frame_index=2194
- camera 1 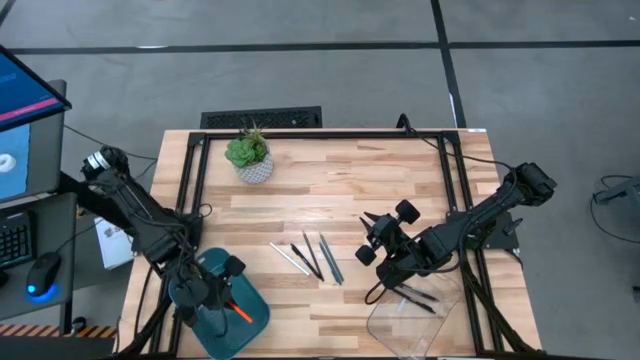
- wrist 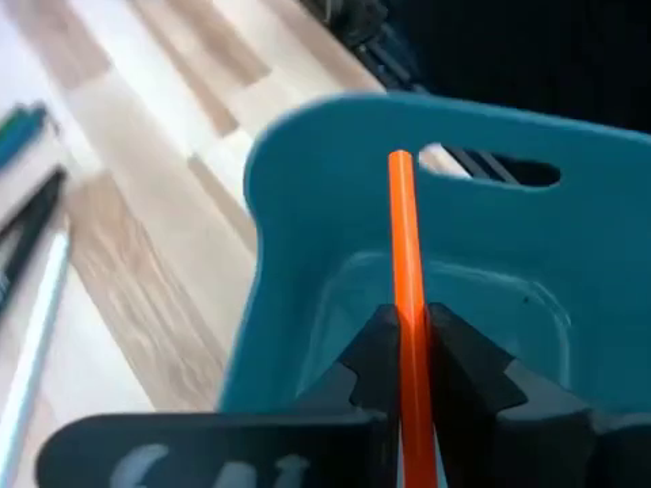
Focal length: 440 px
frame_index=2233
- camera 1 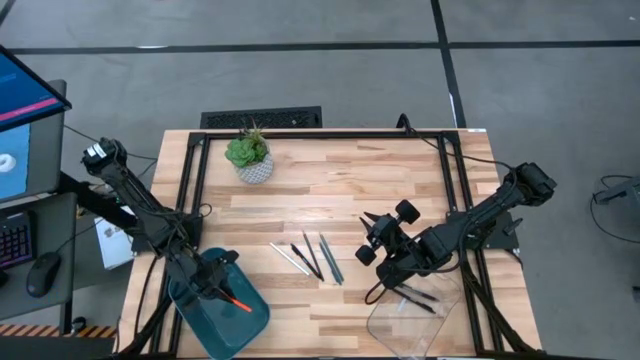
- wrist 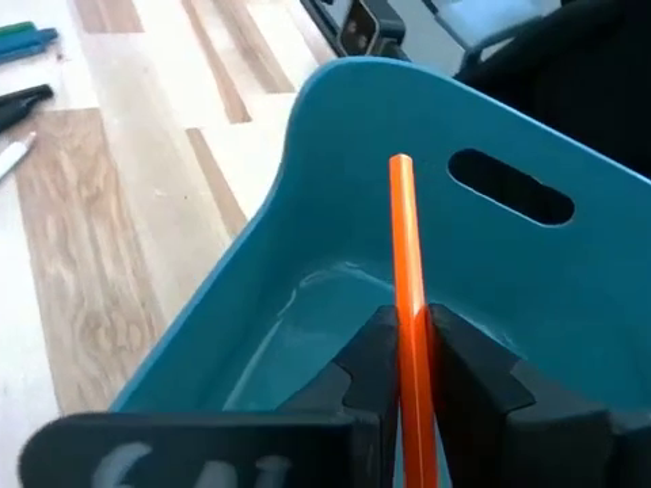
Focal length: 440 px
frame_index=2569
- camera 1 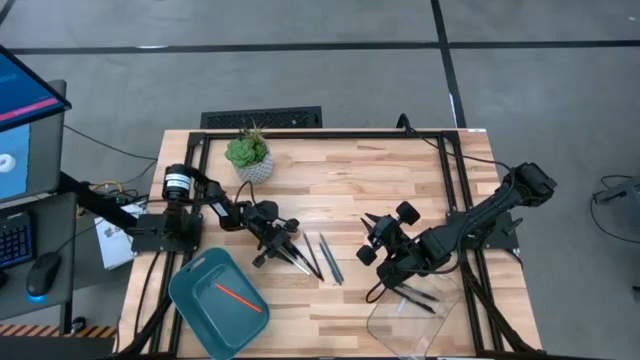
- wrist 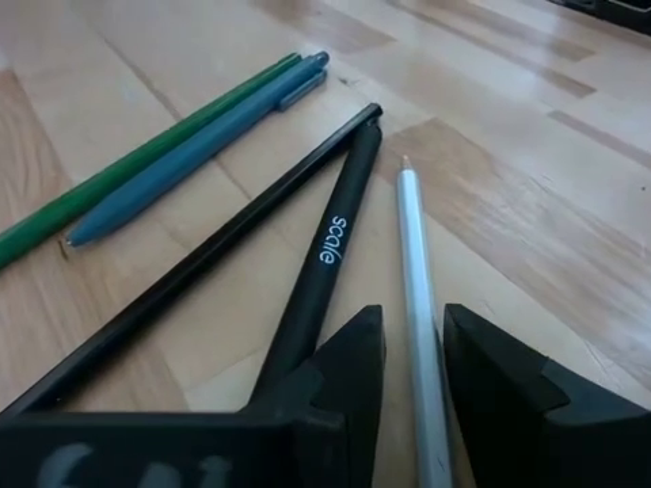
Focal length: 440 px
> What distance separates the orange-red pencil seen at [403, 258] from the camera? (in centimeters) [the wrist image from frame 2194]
10.4
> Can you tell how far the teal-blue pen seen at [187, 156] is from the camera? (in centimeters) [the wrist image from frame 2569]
14.3
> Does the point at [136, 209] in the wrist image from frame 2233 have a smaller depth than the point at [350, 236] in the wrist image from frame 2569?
No.
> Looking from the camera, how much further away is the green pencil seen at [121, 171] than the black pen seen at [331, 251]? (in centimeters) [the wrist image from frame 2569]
2.5
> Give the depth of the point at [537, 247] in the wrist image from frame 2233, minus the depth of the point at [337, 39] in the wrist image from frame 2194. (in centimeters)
-13.4
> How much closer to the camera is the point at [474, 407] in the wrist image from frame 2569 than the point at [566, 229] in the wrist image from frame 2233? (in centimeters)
11.4
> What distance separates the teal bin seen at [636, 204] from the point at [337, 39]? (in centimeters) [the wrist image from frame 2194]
25.1
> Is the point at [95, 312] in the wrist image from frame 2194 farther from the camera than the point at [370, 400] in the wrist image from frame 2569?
Yes.
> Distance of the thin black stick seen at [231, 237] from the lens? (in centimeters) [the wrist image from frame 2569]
12.0
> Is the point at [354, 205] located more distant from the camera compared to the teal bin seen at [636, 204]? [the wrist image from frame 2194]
Yes.
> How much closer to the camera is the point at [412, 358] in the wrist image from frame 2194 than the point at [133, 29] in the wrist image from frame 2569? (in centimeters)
12.6
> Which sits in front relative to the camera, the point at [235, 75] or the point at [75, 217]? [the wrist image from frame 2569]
point at [75, 217]
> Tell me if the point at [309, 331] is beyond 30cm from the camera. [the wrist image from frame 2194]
No.
